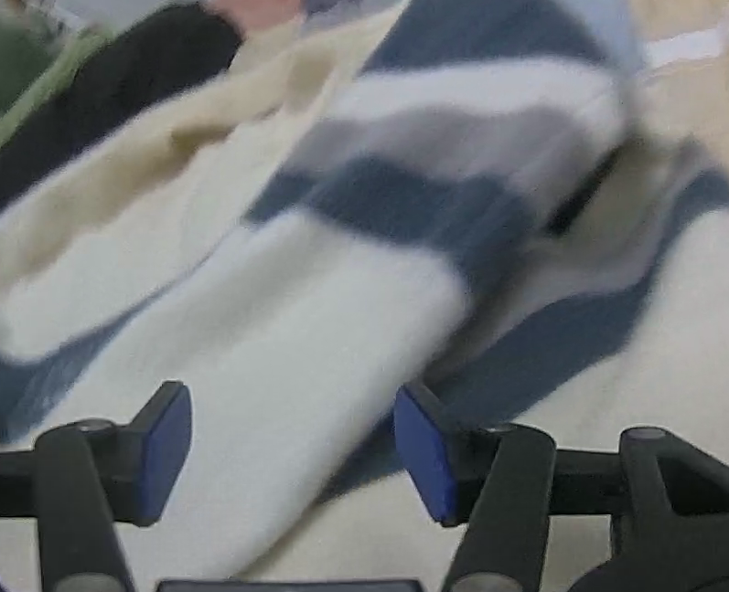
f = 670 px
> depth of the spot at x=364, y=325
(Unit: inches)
9.8
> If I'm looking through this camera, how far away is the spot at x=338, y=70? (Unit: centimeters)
43.6
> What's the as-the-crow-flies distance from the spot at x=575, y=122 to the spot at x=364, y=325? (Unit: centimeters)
10.5
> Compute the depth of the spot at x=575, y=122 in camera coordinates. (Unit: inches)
9.1
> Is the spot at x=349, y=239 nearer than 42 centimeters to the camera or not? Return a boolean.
true
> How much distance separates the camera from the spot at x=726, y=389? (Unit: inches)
6.0
